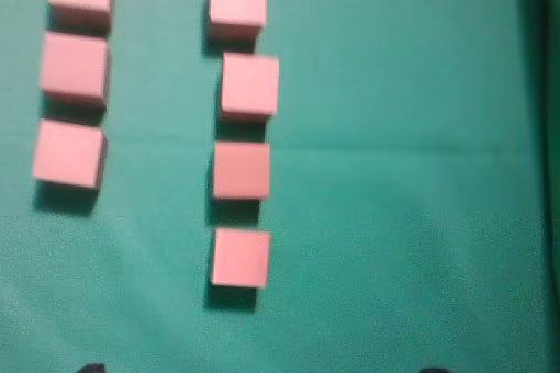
Relative to the camera, the brighter pink cube @ column 241, row 164 sits at a depth of 279 mm.
The width across the brighter pink cube @ column 241, row 164 works out to 28 mm.
